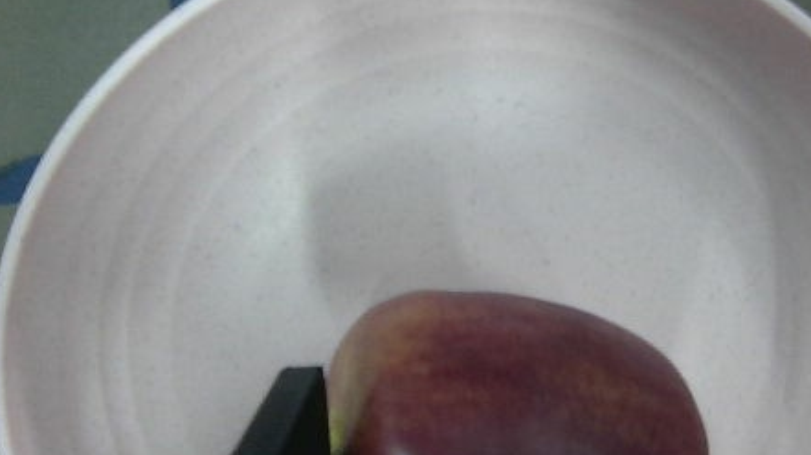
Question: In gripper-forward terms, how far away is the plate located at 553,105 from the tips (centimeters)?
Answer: 3.5cm

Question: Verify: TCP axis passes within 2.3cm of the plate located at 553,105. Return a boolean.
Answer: False

